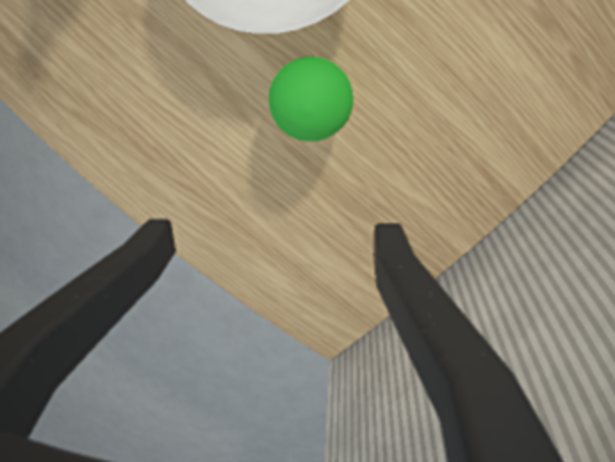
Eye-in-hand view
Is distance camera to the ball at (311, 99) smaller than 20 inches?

yes

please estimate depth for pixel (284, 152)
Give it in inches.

Looks like 15.6 inches.

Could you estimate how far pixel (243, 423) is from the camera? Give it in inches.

I'd say 65.3 inches.

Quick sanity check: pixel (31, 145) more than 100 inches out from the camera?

no

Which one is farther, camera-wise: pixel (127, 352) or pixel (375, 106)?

Pixel (127, 352) is deeper.

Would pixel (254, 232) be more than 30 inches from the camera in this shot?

no

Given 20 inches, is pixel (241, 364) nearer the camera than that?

no

